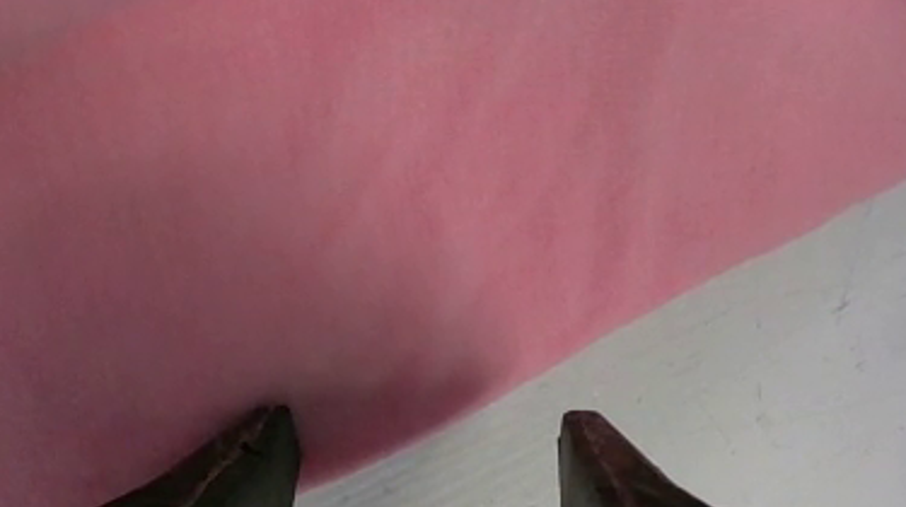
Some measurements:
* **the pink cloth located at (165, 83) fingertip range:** 64 millimetres
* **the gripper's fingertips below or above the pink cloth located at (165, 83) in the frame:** below
